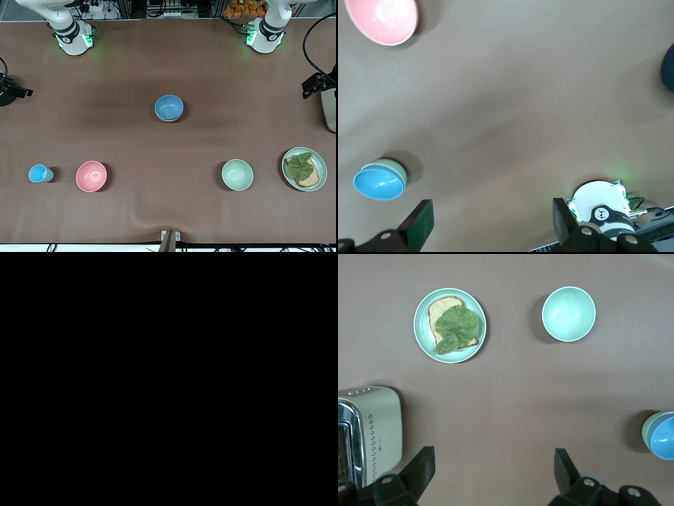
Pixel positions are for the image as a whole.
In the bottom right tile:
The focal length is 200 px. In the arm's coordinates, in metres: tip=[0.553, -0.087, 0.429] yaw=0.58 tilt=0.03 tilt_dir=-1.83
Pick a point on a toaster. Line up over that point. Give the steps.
Toaster: pixel (369, 432)
Going straight down, the gripper lands at: (507, 387)
Offset right in the image ≈ -0.315 m
Offset up in the image ≈ -0.078 m
Image right, in the arm's axes = (cos(yaw), sin(yaw)) = (cos(0.58), sin(0.58)) = (0.836, 0.548)
Image up, in the arm's axes = (-sin(yaw), cos(yaw)) = (-0.548, 0.836)
Move = offset right * image right + offset up * image up = -0.315 * (0.836, 0.548) + (-0.078) * (-0.548, 0.836) = (-0.221, -0.238) m
Target = tip + move = (0.553, -0.087) + (-0.221, -0.238) = (0.332, -0.325) m
Distance to move = sqrt((-0.221)^2 + (-0.238)^2) = 0.325 m
Lined up before moving (within 0.02 m)? 0.325 >= 0.02, so no
